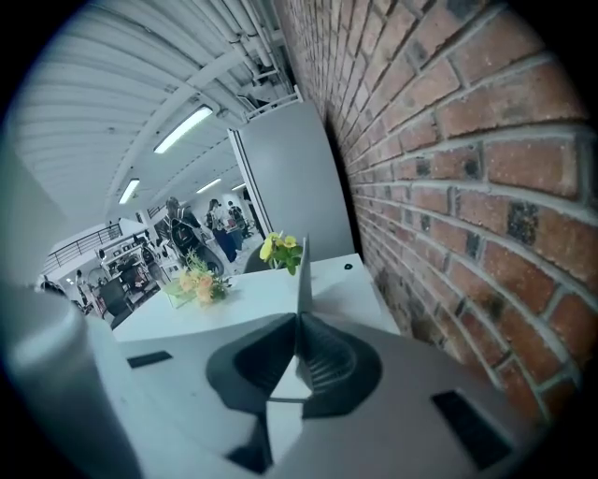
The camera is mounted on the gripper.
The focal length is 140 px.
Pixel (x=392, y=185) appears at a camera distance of 13in.
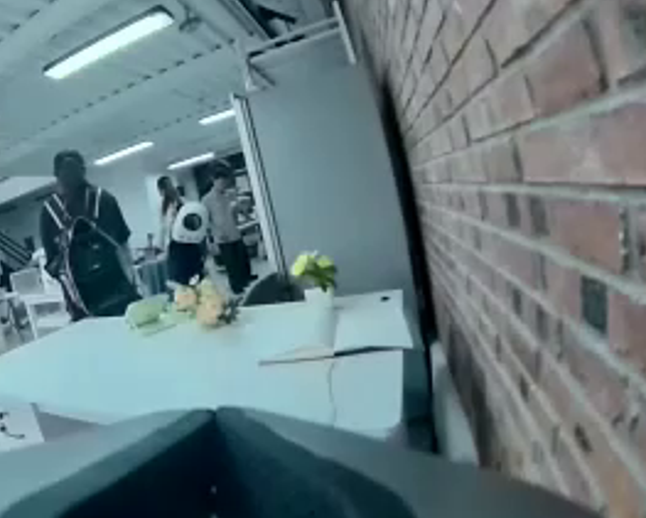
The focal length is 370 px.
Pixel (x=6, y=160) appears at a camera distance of 137in.
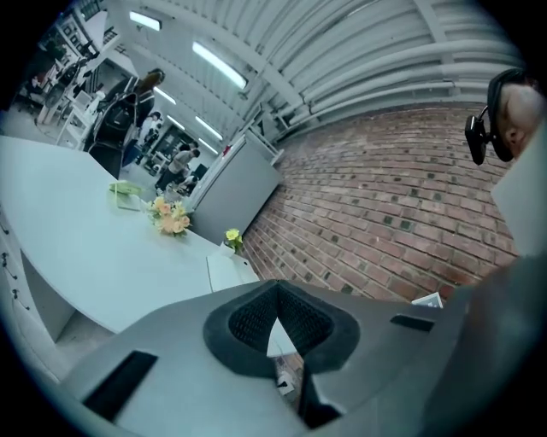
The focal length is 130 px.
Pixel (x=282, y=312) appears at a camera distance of 4in.
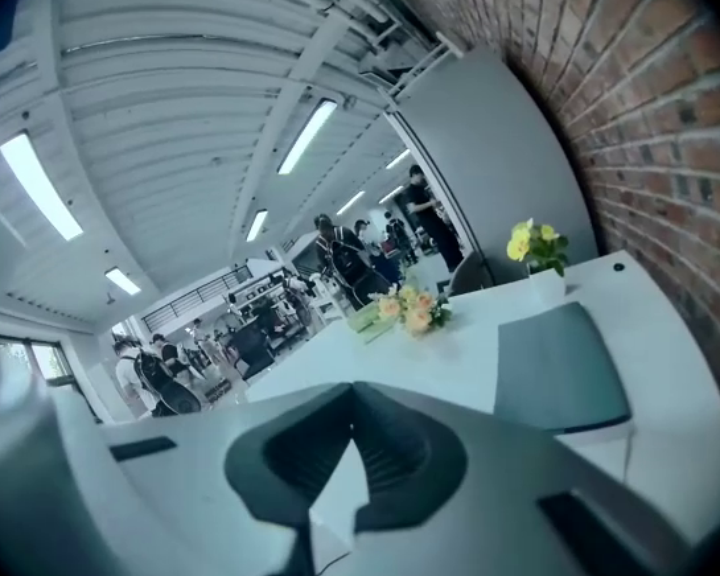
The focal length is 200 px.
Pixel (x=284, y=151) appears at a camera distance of 96in.
